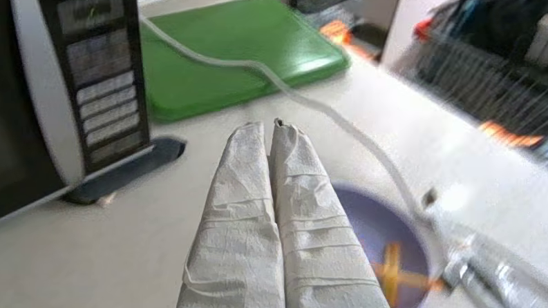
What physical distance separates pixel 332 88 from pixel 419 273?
36.0 cm

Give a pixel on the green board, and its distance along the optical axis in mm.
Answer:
[233,50], 798 mm

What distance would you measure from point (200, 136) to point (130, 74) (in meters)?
0.198

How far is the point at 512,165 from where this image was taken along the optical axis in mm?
696

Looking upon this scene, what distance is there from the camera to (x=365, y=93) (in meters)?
0.776

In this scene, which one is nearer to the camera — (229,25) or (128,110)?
(128,110)

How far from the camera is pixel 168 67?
29.40 inches

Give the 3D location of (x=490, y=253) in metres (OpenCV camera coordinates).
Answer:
(0.261, 0.122, 0.574)

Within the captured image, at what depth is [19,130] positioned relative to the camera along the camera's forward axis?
43.0 centimetres

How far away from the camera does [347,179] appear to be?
0.637m

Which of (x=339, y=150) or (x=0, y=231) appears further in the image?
(x=339, y=150)

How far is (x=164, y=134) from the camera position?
0.665 metres

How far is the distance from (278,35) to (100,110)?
0.446 m

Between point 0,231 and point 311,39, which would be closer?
point 0,231

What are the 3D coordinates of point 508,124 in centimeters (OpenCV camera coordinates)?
(55.9, -7.0, 114.5)

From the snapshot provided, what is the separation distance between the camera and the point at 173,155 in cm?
62.5

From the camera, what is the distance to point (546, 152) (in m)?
1.056

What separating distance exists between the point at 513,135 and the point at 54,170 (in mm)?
1044
